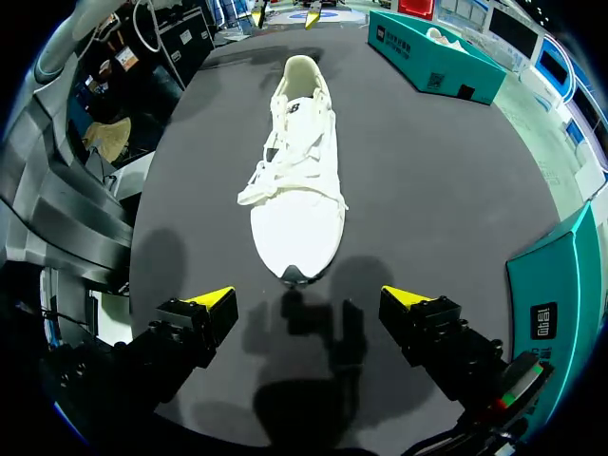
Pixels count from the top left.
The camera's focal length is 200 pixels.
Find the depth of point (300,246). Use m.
Maybe 0.179 metres.
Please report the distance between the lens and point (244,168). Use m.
The depth is 0.291 metres.
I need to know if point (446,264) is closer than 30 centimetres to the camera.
yes
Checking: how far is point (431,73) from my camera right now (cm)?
Its depth is about 29.3 centimetres.
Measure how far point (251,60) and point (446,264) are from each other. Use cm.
Around 70.9 centimetres, point to point.
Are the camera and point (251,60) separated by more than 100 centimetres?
no
